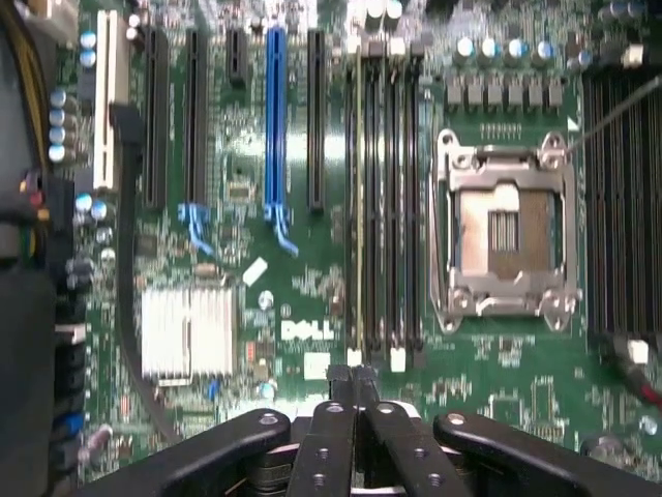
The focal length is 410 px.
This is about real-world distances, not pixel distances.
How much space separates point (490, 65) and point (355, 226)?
111 mm

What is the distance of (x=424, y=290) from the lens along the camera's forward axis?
20.6 cm

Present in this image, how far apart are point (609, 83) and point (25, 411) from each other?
0.31 metres

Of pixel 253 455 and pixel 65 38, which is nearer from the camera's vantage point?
pixel 253 455

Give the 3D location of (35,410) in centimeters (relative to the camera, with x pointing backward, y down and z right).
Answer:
(-16.9, 6.6, -12.3)

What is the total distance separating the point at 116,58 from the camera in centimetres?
19.6

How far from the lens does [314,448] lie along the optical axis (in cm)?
8.7

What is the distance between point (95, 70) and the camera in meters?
0.20

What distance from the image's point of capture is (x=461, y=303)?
7.98 inches

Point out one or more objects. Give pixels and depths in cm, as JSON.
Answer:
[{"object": "empty chip socket", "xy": [504, 233], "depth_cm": 20.6}, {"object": "ram", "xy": [359, 207], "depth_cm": 20.6}]

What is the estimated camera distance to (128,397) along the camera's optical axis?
0.673 feet

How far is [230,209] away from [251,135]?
40 millimetres

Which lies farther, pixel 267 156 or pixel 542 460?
pixel 267 156

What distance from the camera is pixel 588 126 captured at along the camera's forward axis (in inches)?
8.34

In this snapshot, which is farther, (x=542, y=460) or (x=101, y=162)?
(x=101, y=162)

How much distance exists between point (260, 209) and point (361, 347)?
86 millimetres

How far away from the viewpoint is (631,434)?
0.680ft

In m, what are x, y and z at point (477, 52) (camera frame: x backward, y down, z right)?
(-0.210, -0.105, 0.077)
